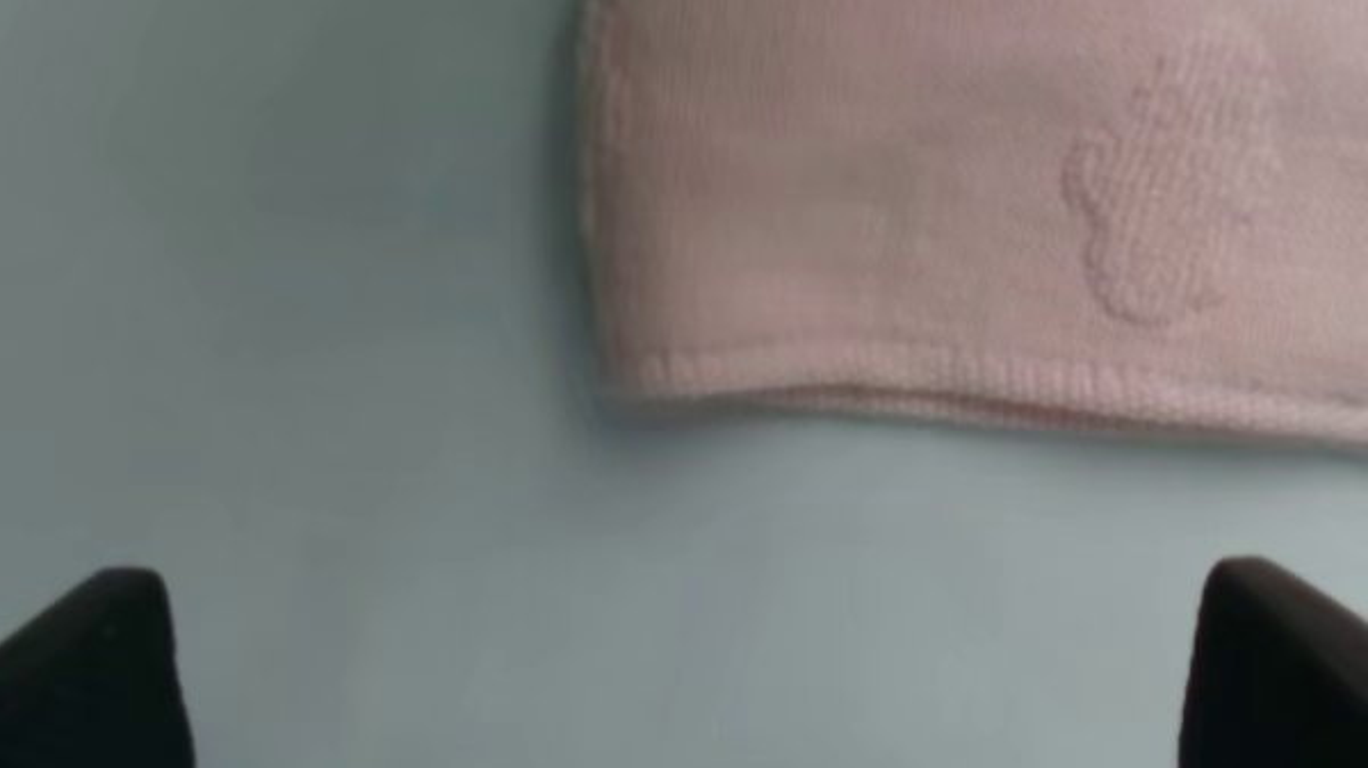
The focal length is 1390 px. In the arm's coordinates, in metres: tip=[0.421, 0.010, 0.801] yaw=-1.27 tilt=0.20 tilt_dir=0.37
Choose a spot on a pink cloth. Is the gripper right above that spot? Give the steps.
Pink cloth: pixel (981, 7)
Going straight down, the gripper lands at: (654, 402)
Error right in the image ≈ 0.040 m
Error up in the image ≈ 0.048 m
Image right, in the arm's axes = (cos(yaw), sin(yaw)) = (cos(-1.27), sin(-1.27)) = (0.296, -0.955)
Image up, in the arm's axes = (-sin(yaw), cos(yaw)) = (0.955, 0.296)
Move = error right × image right + error up × image up = 0.040 × (0.296, -0.955) + 0.048 × (0.955, 0.296) = (0.058, -0.024) m
Goal = tip + move = (0.421, 0.010) + (0.058, -0.024) = (0.479, -0.014) m
Distance to move = √(0.058² + (-0.024)²) = 0.063 m
Lined up (within 0.02 m)? 0.063 ≥ 0.02, so no
